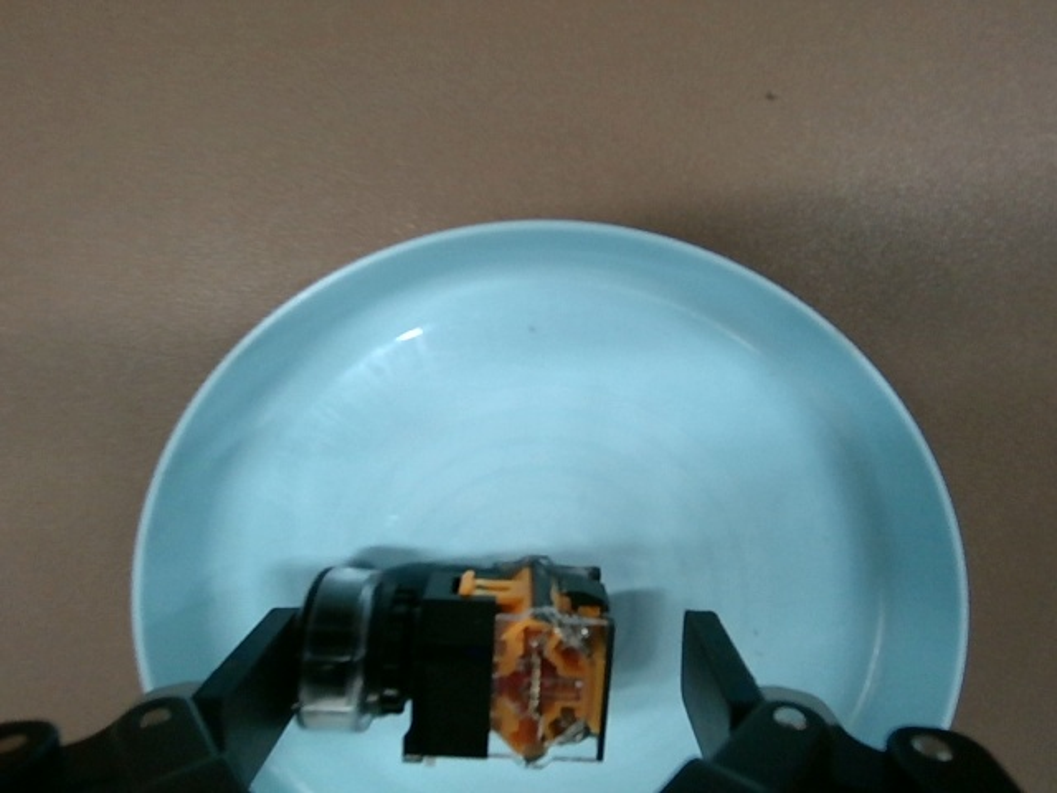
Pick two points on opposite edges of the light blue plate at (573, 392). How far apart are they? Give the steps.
Real size ≈ 17.6 cm
Edge pixels: (146, 507), (950, 507)
Apparent size = 950 − 146 = 804 px
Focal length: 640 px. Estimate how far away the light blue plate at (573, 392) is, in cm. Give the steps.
Distance from the camera = focal length × real size ÷ apparent size = 640 × 17.6 ÷ 804 = 14.0 cm
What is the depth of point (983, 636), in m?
0.161
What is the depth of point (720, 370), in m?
0.144
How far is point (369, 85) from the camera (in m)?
0.143
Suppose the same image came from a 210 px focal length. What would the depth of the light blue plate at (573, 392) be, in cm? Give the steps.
Distance from the camera = focal length × real size ÷ apparent size = 210 × 17.6 ÷ 804 = 4.6 cm
